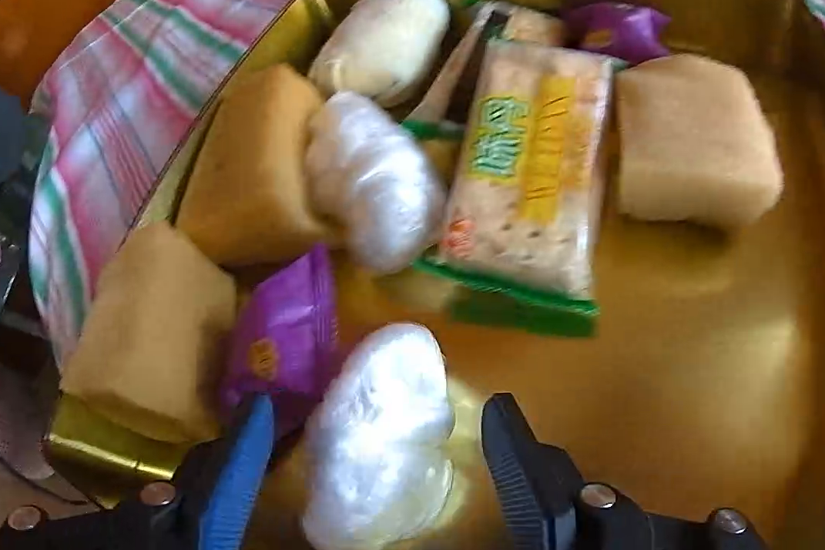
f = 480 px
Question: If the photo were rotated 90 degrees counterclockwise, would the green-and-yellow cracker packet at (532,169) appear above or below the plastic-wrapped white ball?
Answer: above

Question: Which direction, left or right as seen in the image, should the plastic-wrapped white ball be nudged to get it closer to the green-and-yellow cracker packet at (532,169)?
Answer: right

